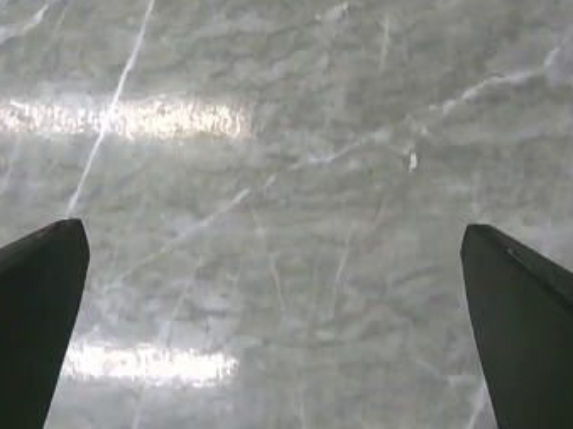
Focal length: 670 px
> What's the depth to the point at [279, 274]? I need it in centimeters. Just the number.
33.7
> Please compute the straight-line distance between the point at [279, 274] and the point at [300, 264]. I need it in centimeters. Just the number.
1.2
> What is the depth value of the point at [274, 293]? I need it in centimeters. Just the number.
33.8
